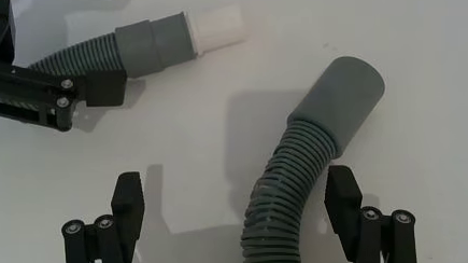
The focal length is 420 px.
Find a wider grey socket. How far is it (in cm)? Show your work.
Position in the image: (342, 96)
Opposite edges: (315, 83), (364, 120)
Apparent size = √((364 − 315)² + (120 − 83)²) = 61 px
Real size ≈ 2.5 cm
Distance from the camera = focal length × real size / apparent size = 420 × 2.5 / 61 = 17.2 cm
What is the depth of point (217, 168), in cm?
18.7
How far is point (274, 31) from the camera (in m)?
0.215
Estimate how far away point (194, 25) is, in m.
0.205
